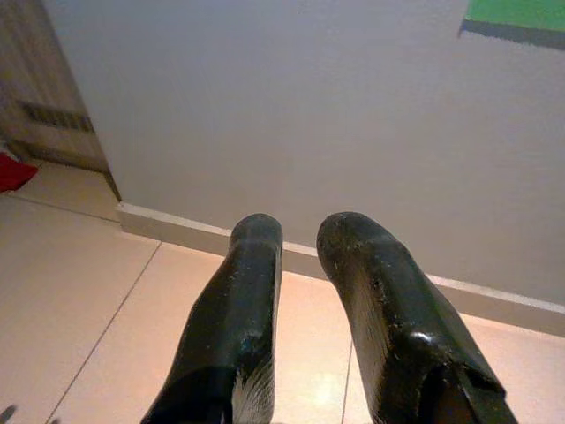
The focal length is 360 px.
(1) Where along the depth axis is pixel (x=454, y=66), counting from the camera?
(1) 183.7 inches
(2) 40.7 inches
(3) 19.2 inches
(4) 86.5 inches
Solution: (3)
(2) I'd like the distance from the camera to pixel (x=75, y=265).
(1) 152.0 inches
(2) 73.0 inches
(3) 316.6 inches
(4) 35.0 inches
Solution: (4)
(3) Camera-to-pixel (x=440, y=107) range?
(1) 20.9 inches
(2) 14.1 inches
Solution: (1)
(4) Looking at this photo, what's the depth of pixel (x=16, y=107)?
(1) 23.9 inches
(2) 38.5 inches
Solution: (2)
